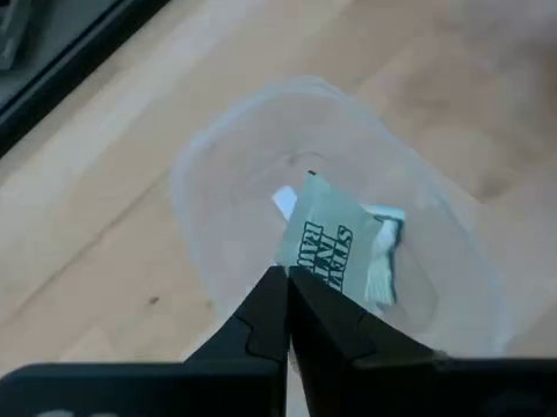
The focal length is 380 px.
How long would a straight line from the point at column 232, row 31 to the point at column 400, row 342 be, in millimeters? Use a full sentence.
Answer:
Measured in 3D, the distance from the point at column 232, row 31 to the point at column 400, row 342 is 239 mm.
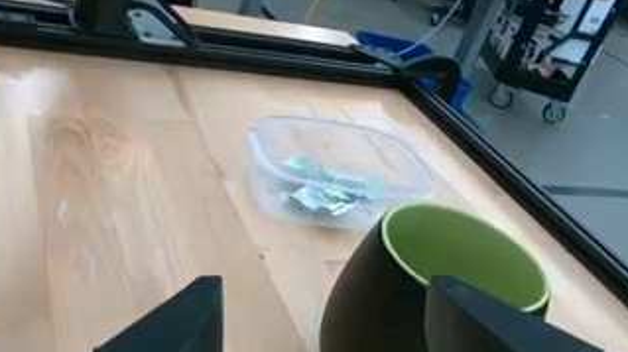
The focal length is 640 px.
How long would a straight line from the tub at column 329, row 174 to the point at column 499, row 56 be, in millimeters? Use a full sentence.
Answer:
Measured in 3D, the distance from the tub at column 329, row 174 to the point at column 499, row 56 is 3133 mm.
